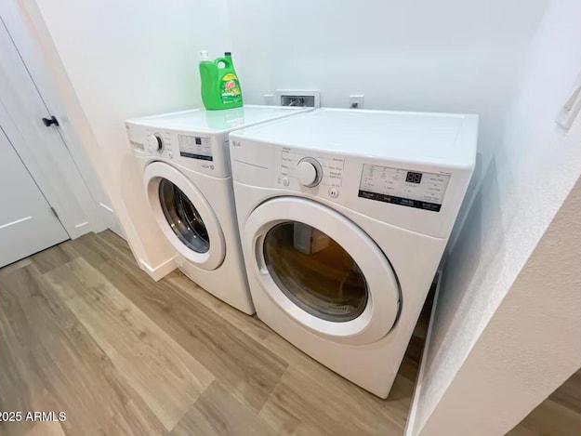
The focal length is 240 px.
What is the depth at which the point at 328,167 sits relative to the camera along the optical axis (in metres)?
0.53

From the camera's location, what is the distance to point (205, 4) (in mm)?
1194

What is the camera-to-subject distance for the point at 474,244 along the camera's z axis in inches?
29.1

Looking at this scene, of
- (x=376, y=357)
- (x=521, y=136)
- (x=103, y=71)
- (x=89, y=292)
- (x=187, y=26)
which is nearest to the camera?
(x=521, y=136)

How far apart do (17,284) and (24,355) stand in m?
0.63

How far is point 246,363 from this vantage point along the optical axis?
3.31ft

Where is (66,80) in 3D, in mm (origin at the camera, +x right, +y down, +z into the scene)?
(-844, -518, 915)

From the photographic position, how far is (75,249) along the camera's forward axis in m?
1.73

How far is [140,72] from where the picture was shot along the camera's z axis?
3.54 ft

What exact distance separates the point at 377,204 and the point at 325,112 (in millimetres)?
596

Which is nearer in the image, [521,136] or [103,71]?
[521,136]

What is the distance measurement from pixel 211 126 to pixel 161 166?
0.30 metres

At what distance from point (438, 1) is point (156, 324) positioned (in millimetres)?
1710

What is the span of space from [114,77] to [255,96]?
66 centimetres

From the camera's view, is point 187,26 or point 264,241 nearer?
point 264,241

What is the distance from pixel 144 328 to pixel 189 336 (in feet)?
0.78

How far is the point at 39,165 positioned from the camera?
156cm

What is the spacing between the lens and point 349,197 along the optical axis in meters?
0.53

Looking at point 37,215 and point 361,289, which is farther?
point 37,215

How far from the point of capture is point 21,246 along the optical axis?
1638 mm

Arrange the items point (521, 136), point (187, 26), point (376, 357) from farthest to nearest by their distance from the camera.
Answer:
point (187, 26), point (376, 357), point (521, 136)

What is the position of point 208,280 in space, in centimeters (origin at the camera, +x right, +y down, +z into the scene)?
(-41, 31, 122)

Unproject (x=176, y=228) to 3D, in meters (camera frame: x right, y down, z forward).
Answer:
(-0.58, 0.05, 1.23)
